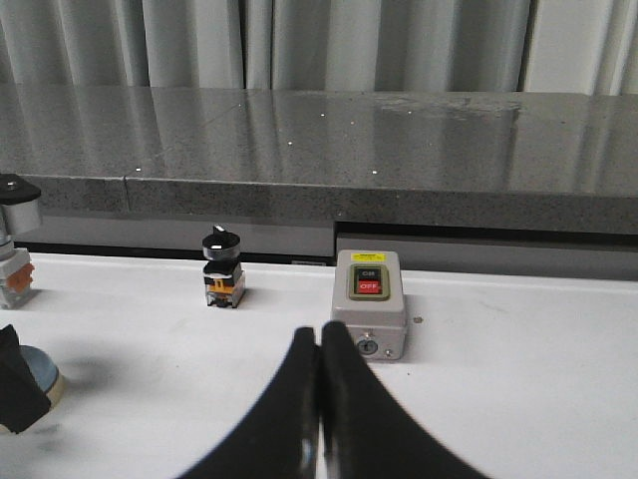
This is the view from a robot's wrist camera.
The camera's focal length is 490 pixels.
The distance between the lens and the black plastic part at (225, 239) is 452 millimeters.
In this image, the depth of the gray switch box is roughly 387 millimeters.
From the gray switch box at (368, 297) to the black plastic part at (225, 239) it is 147 millimeters.
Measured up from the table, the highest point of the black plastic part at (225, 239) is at 68 millimeters.
